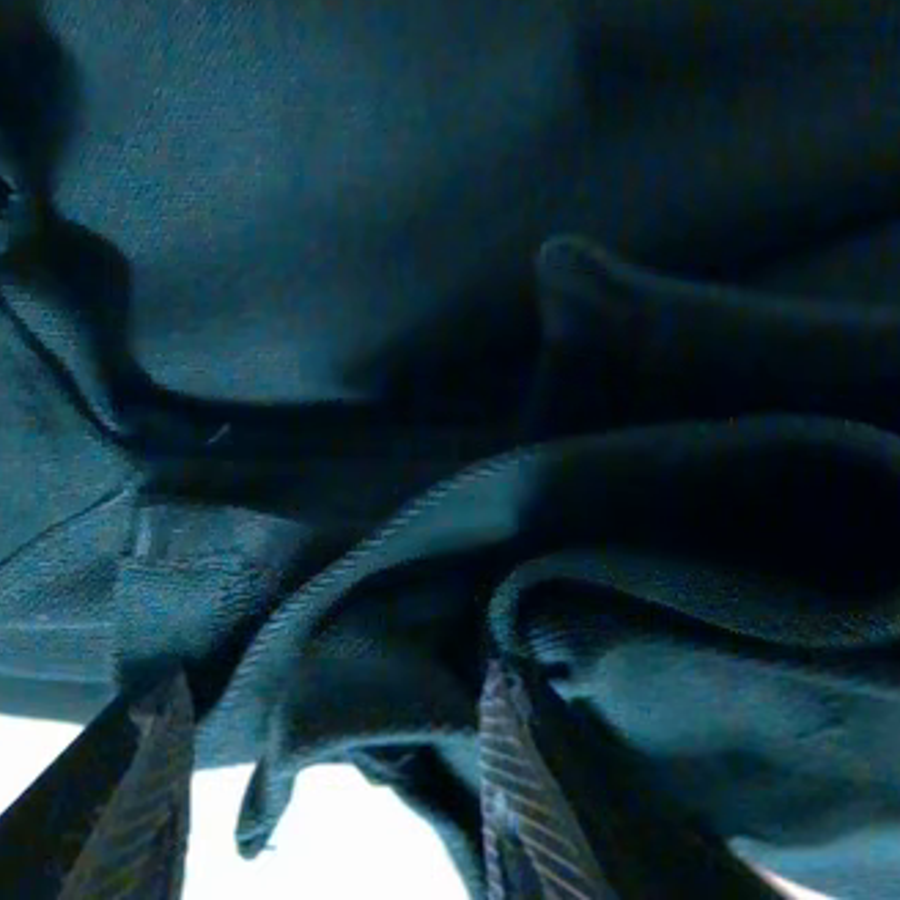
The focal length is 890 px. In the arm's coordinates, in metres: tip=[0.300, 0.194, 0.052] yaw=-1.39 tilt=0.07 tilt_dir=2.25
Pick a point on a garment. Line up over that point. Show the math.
Garment: at (322, 338)
Spot straight below the gripper: (345, 596)
Gap right in the image ≈ -0.006 m
Gap up in the image ≈ 0.024 m
Image right, in the arm's axes = (cos(yaw), sin(yaw)) = (cos(-1.39), sin(-1.39)) = (0.180, -0.984)
Image up, in the arm's axes = (-sin(yaw), cos(yaw)) = (0.984, 0.180)
Move = gap right × image right + gap up × image up = -0.006 × (0.180, -0.984) + 0.024 × (0.984, 0.180) = (0.023, 0.010) m
Goal = tip + move = (0.300, 0.194) + (0.023, 0.010) = (0.323, 0.204) m
Distance to move = √(0.023² + 0.010²) = 0.025 m
Lined up to begin with (within 0.02 m)? 0.025 ≥ 0.02, so no
